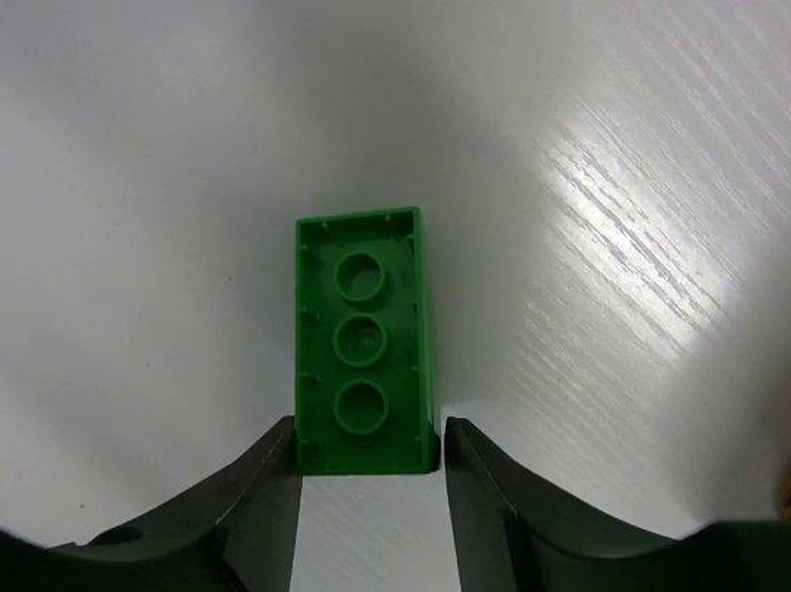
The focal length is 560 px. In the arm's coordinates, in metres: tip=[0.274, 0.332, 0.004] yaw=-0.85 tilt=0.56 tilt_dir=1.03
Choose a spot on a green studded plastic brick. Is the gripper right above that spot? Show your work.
Green studded plastic brick: at (364, 360)
Where the gripper would land: (372, 430)
Offset right in the image: about 0.001 m
Offset up in the image: about 0.023 m
Image right, in the arm's axes = (cos(yaw), sin(yaw)) = (cos(-0.85), sin(-0.85)) = (0.660, -0.751)
Image up, in the arm's axes = (-sin(yaw), cos(yaw)) = (0.751, 0.660)
Move = offset right * image right + offset up * image up = 0.001 * (0.660, -0.751) + 0.023 * (0.751, 0.660) = (0.018, 0.014) m
Goal = tip + move = (0.274, 0.332) + (0.018, 0.014) = (0.292, 0.346) m
Distance to move = sqrt(0.018^2 + 0.014^2) = 0.023 m
Lined up (within 0.02 m)? 0.023 >= 0.02, so no
